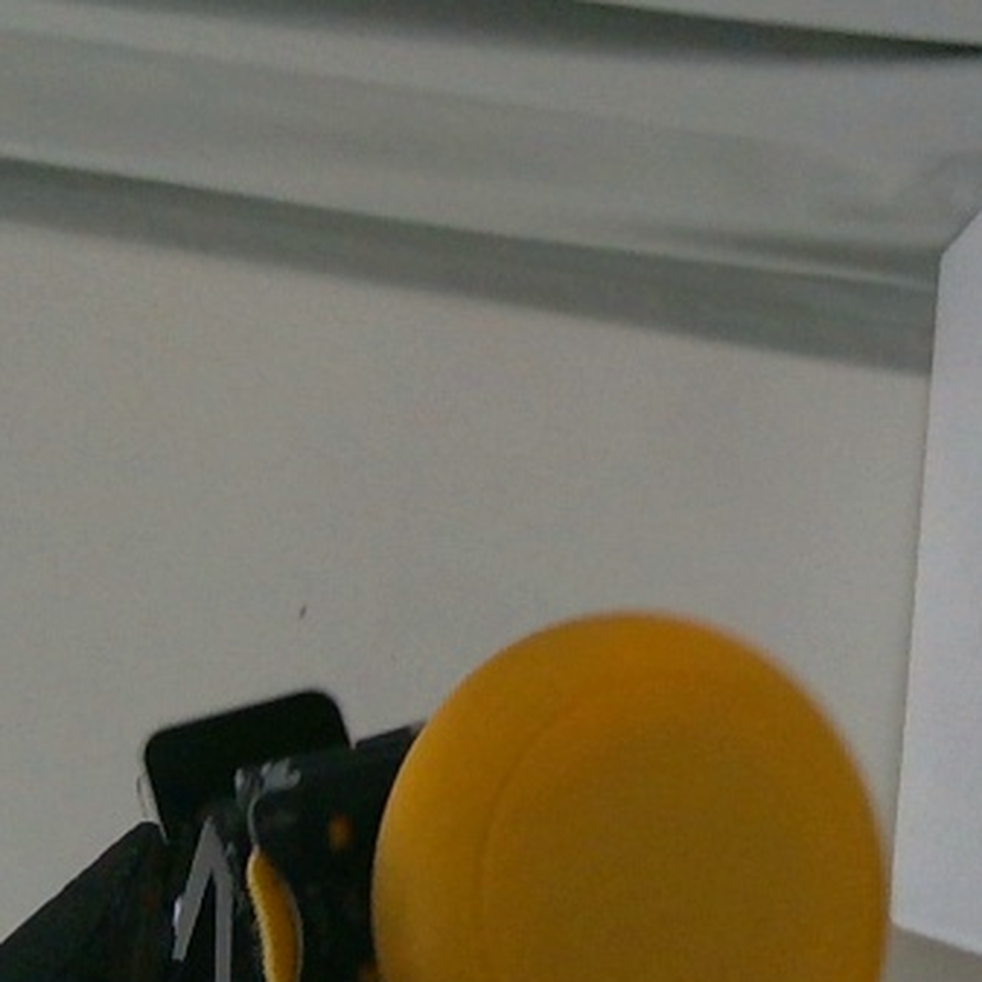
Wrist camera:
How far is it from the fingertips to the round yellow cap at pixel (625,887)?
approx. 0.8 inches
